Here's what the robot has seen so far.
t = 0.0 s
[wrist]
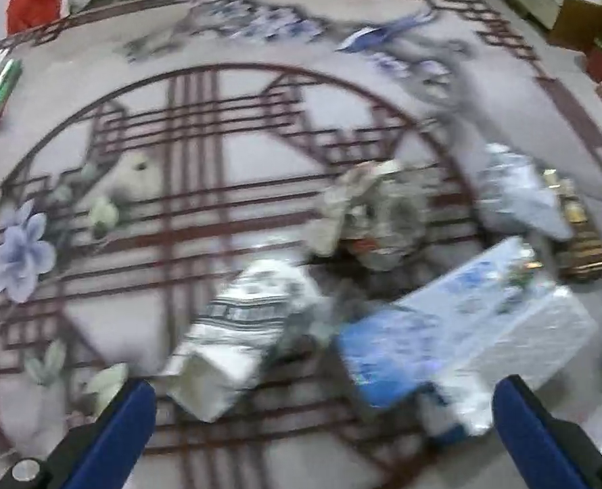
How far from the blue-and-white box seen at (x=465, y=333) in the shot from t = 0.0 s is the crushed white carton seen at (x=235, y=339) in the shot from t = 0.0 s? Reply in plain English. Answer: approx 12.6 centimeters
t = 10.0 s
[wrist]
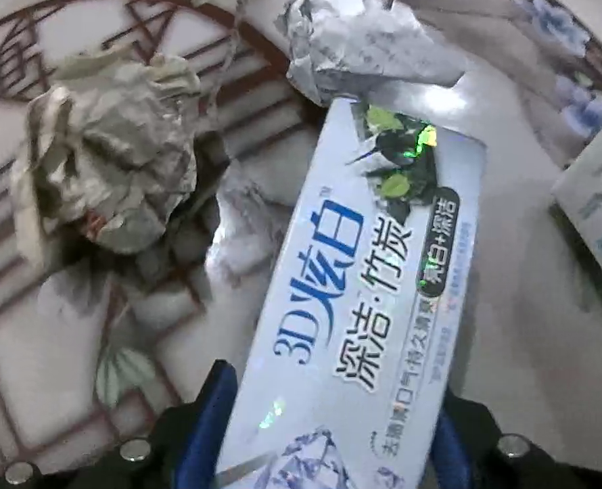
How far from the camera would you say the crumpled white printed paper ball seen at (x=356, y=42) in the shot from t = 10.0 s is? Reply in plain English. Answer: Its depth is about 13.8 centimeters.
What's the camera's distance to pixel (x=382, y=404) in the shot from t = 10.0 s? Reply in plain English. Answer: It's about 8.7 centimeters away.
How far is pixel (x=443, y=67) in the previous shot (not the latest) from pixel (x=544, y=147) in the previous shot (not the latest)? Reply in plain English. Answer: They're about 14.6 centimeters apart.
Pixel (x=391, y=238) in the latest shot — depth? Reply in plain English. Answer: Pixel (x=391, y=238) in the latest shot sits about 10.0 centimeters away.
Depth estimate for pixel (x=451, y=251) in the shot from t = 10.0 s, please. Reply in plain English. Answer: It's about 9.9 centimeters away.
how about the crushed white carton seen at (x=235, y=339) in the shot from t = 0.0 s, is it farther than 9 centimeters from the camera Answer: Yes.
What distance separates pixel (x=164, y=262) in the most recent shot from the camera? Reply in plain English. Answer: 16.1 centimeters.
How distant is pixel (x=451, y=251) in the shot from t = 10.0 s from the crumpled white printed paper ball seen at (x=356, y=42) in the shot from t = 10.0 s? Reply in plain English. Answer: Close to 8.6 centimeters.
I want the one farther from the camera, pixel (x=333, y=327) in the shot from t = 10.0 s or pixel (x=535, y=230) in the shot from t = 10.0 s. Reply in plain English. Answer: That would be pixel (x=535, y=230) in the shot from t = 10.0 s.
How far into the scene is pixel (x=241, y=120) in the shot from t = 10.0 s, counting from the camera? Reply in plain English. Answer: Its depth is about 18.6 centimeters.
